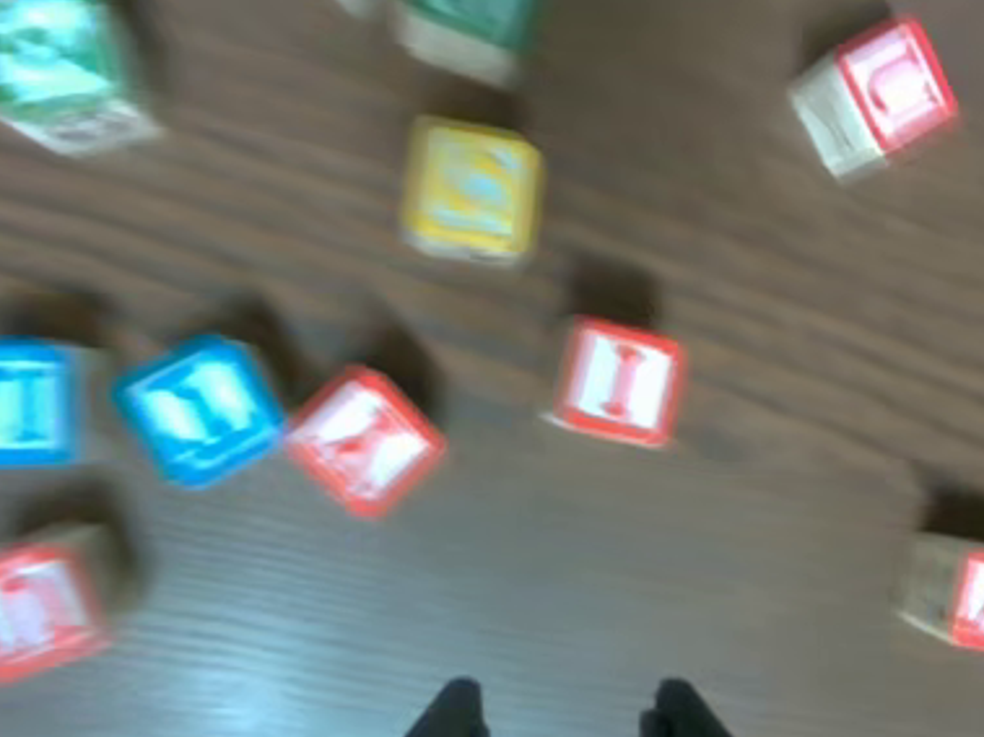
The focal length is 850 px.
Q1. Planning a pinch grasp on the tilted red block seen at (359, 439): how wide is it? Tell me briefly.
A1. Something like 36 millimetres.

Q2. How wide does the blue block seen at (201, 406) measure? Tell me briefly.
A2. Roughly 36 millimetres.

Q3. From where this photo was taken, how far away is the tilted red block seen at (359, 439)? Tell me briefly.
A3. Somewhere near 227 millimetres.

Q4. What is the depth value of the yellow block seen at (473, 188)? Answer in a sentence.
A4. The yellow block seen at (473, 188) sits about 227 millimetres away.

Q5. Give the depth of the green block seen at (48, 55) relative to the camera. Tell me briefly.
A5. 207 millimetres, roughly.

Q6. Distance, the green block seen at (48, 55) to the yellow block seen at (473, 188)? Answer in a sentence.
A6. The distance is about 109 millimetres.

